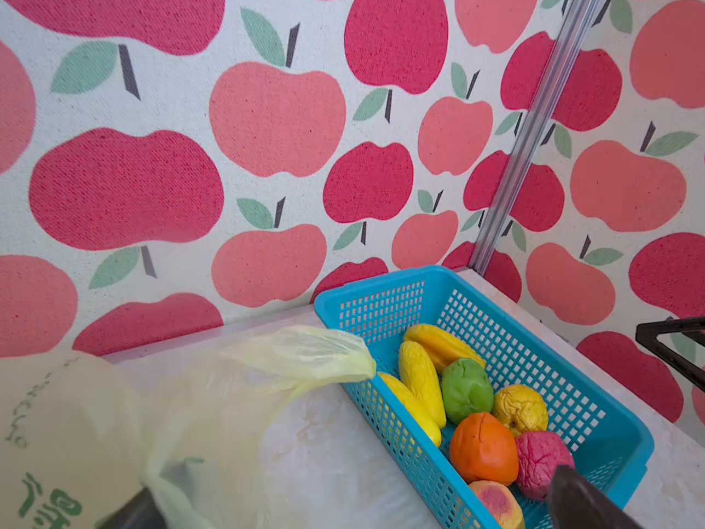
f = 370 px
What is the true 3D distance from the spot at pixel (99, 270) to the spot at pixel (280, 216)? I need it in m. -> about 0.226m
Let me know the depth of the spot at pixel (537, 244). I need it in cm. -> about 77.8cm
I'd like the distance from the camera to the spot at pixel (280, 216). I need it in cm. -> about 54.3cm
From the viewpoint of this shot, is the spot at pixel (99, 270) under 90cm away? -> yes
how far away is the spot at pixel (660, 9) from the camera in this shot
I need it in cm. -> about 56.0cm
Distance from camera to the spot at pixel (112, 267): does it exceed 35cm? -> yes
